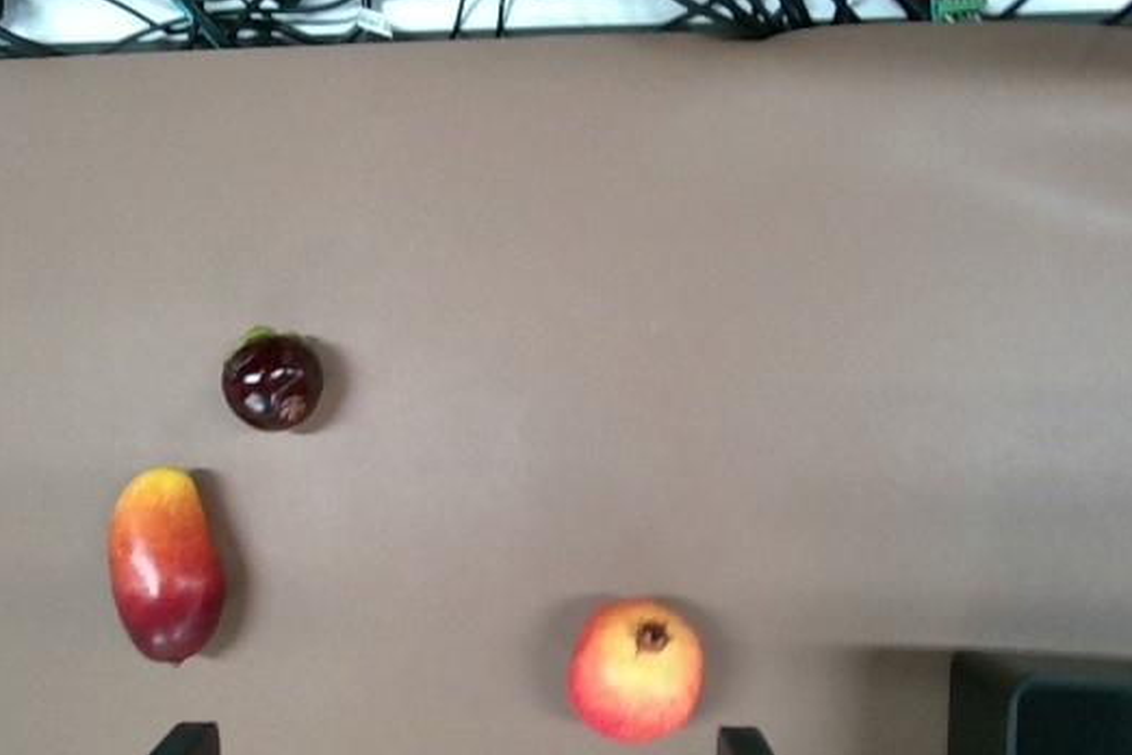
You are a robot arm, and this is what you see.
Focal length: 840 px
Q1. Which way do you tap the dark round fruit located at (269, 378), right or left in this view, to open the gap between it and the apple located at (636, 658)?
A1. left

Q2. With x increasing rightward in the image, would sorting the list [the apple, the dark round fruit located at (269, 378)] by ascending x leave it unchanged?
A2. no

